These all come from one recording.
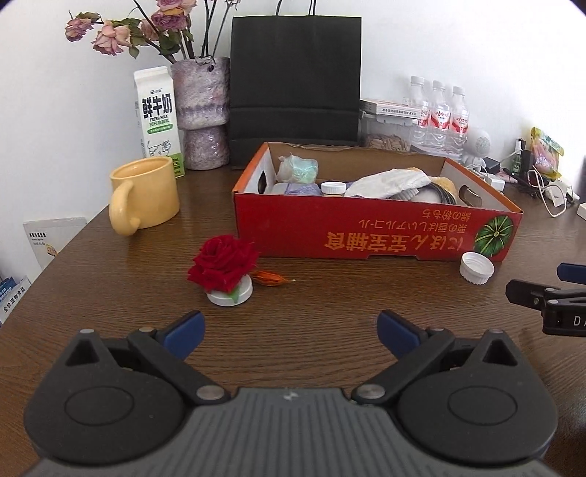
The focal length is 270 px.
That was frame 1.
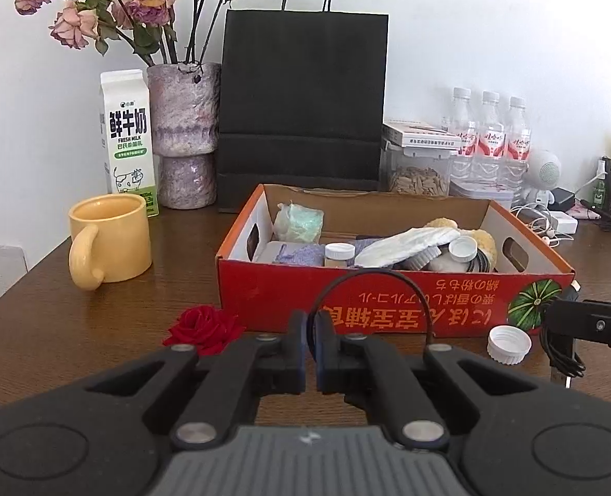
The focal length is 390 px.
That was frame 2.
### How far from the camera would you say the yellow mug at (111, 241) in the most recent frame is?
Maybe 380 mm.

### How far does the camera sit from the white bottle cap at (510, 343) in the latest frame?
Roughly 303 mm.

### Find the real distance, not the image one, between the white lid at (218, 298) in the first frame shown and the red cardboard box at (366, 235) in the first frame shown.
It's about 150 mm.

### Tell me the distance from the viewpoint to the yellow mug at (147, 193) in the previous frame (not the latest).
315 mm or so.

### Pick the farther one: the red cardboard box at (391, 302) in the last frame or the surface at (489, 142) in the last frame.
the surface at (489, 142) in the last frame

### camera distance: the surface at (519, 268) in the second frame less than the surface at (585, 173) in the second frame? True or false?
True

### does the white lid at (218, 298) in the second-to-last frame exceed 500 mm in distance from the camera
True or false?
False

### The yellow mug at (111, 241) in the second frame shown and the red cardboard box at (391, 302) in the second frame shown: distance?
My estimate is 292 mm.

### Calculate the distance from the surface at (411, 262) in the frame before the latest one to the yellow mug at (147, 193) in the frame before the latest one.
330 mm

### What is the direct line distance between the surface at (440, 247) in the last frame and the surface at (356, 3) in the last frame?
Best guess: 479 mm.

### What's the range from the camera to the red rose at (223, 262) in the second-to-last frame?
Estimated at 213 mm.

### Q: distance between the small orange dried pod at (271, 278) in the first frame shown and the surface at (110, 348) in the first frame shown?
It comes to 171 mm.

